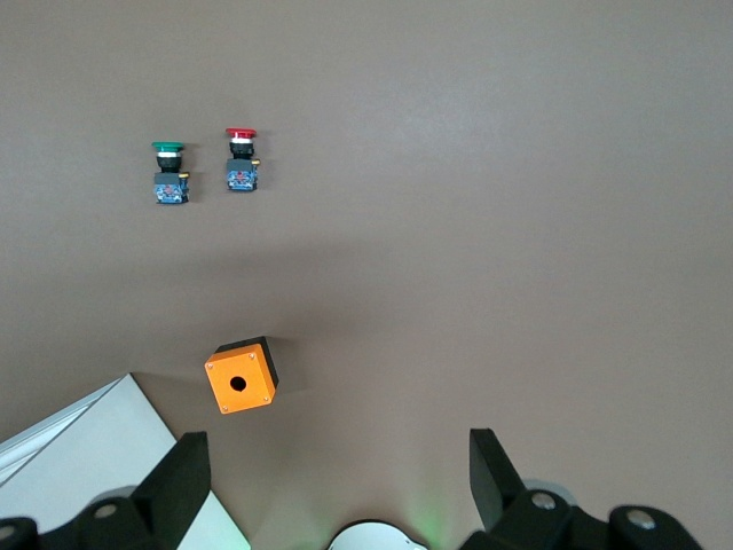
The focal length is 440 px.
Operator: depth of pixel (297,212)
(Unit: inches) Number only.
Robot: 24
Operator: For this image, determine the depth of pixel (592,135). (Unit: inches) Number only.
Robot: 23
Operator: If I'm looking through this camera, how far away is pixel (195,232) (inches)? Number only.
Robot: 24
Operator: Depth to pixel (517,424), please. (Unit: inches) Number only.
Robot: 27
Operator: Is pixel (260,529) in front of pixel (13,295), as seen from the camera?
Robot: No
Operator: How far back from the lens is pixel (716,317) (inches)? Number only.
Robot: 26
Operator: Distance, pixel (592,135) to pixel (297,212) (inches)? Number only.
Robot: 16
